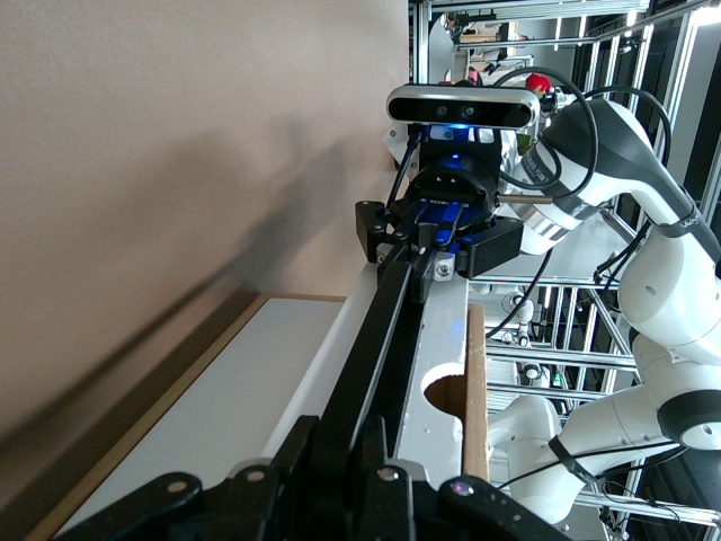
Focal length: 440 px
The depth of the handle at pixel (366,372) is 0.166 m.
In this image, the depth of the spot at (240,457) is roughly 0.247 m.
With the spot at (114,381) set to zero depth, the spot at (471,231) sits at 0.065 m.
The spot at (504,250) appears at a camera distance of 0.327 m.
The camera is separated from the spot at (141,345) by 0.267 m.
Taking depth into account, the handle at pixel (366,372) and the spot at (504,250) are 0.199 m apart.
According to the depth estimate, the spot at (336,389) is 0.158 m from the camera.
